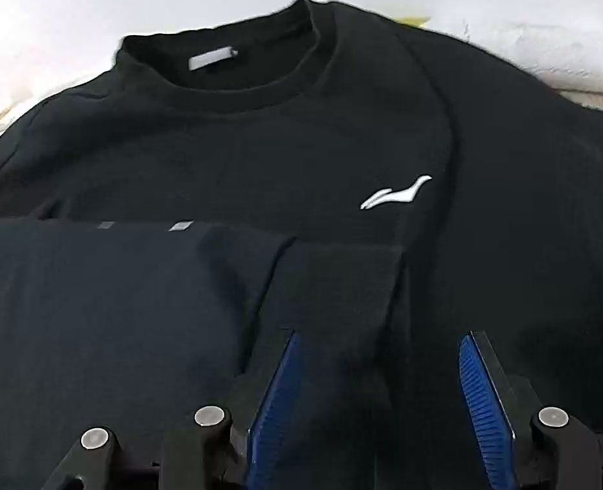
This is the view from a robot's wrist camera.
Q1. Point to the sweatshirt.
A1. [308, 160]

